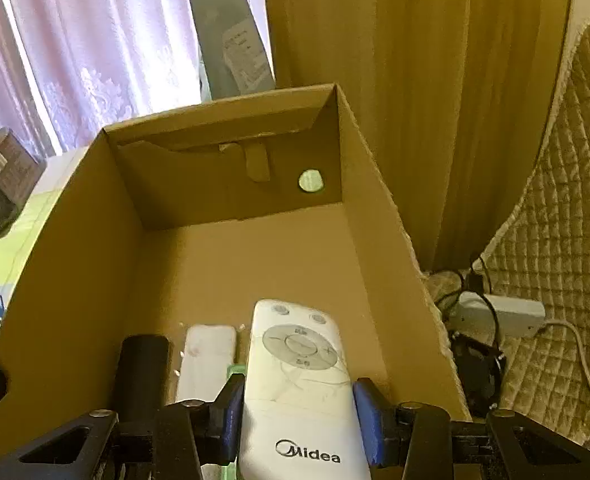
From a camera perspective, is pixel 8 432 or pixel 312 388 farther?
pixel 8 432

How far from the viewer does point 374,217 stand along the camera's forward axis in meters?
0.257

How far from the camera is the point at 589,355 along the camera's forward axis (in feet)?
1.632

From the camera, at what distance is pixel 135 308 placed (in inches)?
13.65

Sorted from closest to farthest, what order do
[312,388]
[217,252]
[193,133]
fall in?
[312,388], [193,133], [217,252]

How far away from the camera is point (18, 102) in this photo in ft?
4.117

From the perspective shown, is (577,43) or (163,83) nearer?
(577,43)

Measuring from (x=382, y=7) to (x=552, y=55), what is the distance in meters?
0.325

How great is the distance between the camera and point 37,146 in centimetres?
138.0

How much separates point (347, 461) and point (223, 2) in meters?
0.401

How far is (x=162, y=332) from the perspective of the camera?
12.82 inches

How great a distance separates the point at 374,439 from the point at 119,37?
149.5 cm

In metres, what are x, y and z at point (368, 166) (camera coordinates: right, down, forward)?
(0.045, -0.045, 0.252)

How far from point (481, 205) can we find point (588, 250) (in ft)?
1.026

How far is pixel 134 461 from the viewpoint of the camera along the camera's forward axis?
0.079 metres

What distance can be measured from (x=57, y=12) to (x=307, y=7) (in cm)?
111.0

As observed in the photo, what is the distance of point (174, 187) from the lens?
38.5cm

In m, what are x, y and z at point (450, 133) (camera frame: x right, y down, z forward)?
(0.270, -0.192, 0.684)

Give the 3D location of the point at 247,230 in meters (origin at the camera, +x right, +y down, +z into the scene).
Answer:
(-0.045, -0.009, 0.405)

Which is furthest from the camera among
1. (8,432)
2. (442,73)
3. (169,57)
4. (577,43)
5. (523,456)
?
(169,57)

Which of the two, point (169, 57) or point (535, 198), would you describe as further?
point (169, 57)

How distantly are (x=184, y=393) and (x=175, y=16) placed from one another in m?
1.297

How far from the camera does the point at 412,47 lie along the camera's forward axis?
57.0 centimetres
